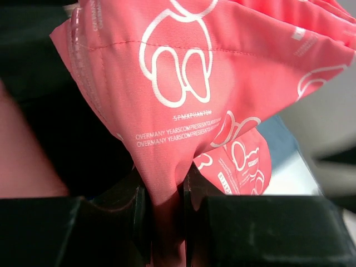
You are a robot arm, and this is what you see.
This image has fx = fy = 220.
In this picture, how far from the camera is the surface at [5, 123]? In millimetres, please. 173 millimetres
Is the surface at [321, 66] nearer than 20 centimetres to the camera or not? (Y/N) Y
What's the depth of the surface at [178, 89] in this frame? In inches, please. 3.8 inches
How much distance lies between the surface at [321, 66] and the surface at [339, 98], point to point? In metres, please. 0.556 metres
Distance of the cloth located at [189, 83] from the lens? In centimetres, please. 10.1 centimetres
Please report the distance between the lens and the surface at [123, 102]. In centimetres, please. 8.5 centimetres
